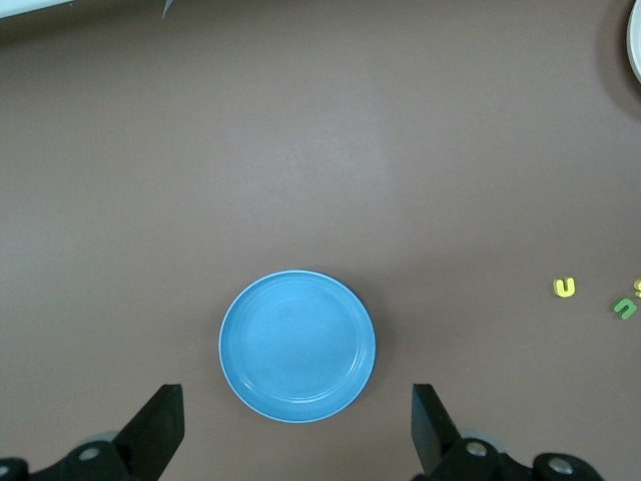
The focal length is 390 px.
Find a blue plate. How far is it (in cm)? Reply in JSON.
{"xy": [296, 345], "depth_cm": 50.9}
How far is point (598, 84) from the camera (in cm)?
49.1
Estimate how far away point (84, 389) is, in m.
0.520
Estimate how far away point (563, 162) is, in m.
0.498
